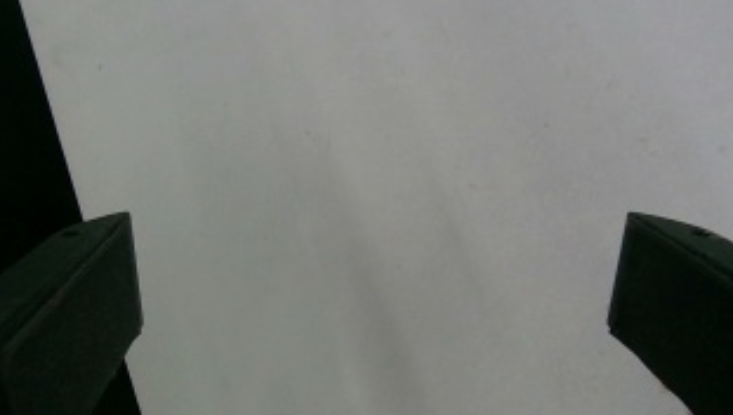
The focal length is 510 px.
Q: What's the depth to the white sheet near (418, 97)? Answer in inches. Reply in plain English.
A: Roughly 7.5 inches.
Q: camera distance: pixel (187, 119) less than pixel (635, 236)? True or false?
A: False.
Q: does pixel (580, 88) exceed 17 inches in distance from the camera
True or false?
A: False.
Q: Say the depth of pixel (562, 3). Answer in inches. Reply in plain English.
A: The camera is 7.5 inches from pixel (562, 3).
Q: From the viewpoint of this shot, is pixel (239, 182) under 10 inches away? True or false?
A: True.
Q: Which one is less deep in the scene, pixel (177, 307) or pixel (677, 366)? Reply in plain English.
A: That's pixel (677, 366).
